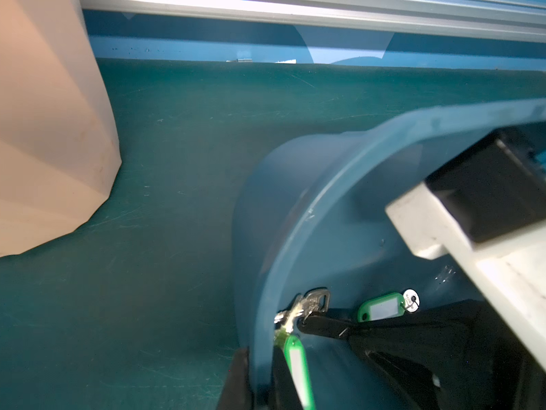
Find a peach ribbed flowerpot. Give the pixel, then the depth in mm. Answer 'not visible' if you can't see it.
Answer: (16,141), 100 mm
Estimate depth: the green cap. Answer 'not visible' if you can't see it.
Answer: not visible
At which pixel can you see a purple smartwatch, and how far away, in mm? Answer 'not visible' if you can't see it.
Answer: not visible
